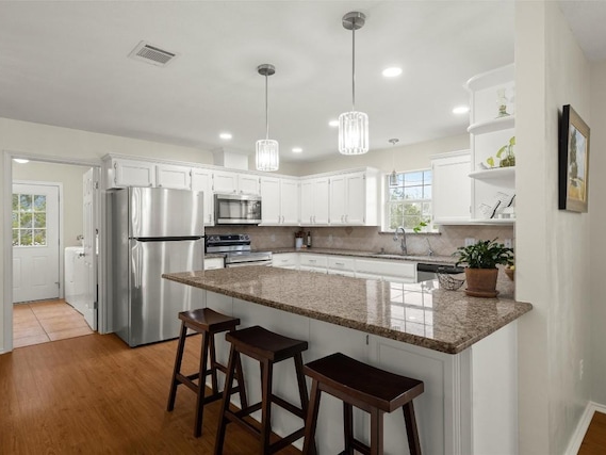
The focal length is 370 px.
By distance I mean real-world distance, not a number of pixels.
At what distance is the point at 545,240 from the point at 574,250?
72 centimetres

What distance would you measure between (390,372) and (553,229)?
1.05m

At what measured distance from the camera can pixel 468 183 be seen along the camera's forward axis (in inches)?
158

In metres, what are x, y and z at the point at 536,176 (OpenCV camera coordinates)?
(1.08, -0.24, 1.69)

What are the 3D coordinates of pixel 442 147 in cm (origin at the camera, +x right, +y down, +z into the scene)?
(180, -103, 471)

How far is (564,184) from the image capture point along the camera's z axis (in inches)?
71.9

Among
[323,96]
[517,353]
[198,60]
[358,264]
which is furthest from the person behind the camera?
[358,264]

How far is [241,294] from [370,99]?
2.20m

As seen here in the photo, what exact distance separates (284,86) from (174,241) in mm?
2236

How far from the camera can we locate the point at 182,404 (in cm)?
269

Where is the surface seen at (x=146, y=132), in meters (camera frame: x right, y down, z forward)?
(-1.86, -1.13, 4.43)

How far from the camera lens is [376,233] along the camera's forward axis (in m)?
5.50

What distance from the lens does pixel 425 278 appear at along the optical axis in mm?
4157

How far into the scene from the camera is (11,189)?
12.8 ft

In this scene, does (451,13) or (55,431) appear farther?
(55,431)

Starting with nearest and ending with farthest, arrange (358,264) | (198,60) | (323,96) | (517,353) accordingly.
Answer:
1. (517,353)
2. (198,60)
3. (323,96)
4. (358,264)

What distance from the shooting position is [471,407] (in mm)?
1365

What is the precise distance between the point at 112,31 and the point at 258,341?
1.99 m

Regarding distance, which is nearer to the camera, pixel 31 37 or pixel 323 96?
pixel 31 37

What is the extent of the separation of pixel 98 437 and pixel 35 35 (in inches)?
97.1

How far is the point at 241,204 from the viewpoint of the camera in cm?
533

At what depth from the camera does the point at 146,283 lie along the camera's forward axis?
13.3ft

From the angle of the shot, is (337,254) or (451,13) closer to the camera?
(451,13)
